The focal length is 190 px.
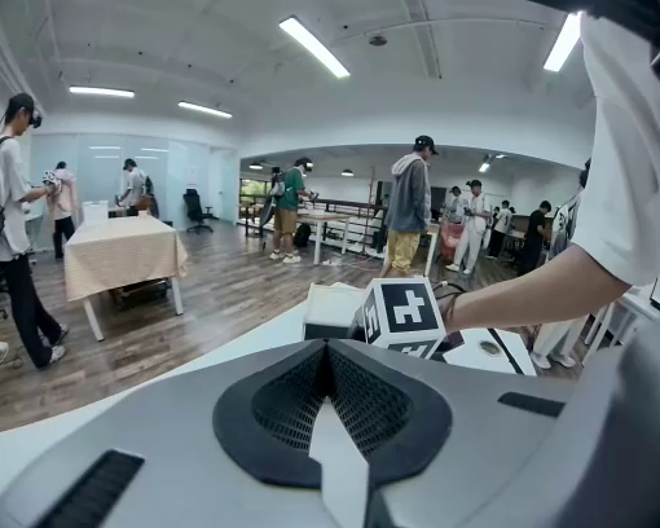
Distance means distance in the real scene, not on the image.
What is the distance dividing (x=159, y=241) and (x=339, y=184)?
484.9 centimetres

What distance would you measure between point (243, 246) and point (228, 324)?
2420 mm

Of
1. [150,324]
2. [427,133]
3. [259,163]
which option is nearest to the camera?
[150,324]

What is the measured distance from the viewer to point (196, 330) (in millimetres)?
1377

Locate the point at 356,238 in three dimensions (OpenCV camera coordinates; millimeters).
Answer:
(611, -575, 4430)

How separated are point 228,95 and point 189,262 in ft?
13.94

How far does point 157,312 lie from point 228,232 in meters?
3.67

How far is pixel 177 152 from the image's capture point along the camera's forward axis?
3.65 m

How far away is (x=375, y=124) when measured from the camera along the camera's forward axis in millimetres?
2939

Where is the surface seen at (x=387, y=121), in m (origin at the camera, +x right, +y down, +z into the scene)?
(1.029, -2.481, 2.823)

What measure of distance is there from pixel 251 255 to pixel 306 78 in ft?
12.33

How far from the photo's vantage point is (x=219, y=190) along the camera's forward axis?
17.993 ft

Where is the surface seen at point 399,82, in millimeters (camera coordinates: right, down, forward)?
(1236, -3122, 2460)

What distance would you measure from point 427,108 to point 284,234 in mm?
3178

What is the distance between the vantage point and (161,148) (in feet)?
10.75

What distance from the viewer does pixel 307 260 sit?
323.4 centimetres

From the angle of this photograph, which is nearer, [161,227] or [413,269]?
[161,227]

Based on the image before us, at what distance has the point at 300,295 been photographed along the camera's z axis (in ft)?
7.16

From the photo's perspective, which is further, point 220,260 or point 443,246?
point 443,246

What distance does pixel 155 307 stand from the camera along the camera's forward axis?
4.869ft

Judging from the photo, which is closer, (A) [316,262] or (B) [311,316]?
(B) [311,316]

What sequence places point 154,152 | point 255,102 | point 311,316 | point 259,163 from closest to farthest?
point 311,316
point 154,152
point 255,102
point 259,163

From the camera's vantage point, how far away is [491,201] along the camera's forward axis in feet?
15.43
